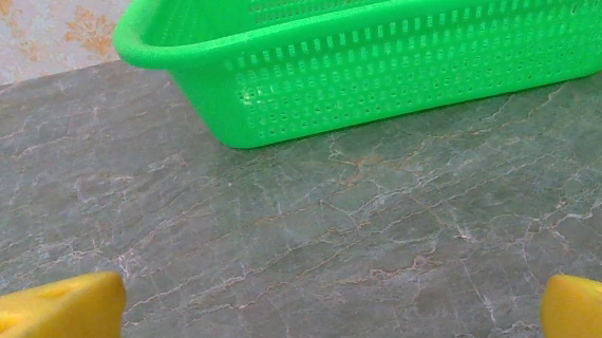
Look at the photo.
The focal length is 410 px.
> Work out where to send the fingers, relative to themselves, to reach the green basket at (403, 26). Report lengths in centimetres.
3.8 centimeters to the right / 2.9 centimeters up / 16.2 centimeters forward.
